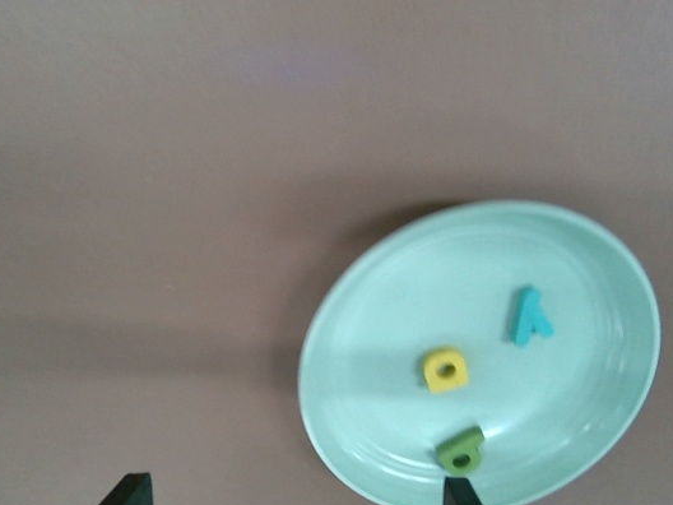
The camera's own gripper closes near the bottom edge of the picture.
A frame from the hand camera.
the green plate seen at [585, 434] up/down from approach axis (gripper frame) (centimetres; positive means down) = 3
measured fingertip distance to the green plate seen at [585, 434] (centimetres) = 22
